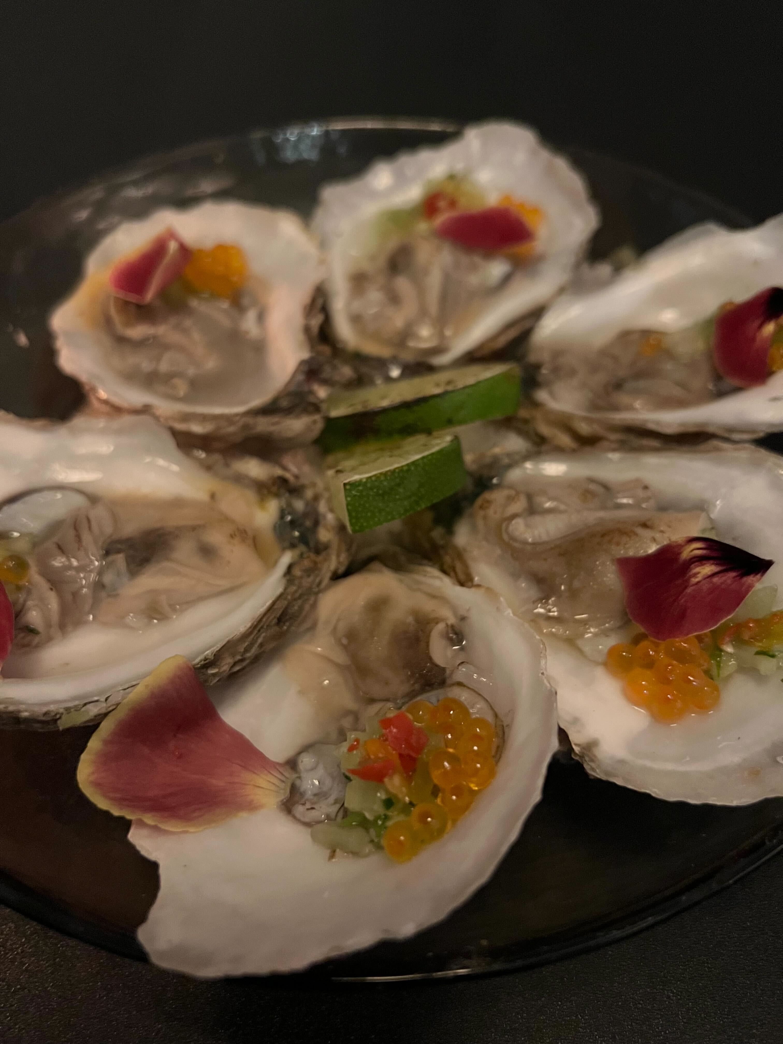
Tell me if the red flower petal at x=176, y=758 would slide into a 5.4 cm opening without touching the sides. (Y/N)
Y
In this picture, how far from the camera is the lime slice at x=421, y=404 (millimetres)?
approximately 195 mm
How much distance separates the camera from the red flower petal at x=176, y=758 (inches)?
approximately 6.0 in
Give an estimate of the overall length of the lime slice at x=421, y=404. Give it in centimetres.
approximately 4.4 cm
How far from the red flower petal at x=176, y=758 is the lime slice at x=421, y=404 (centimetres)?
approximately 8.9 cm
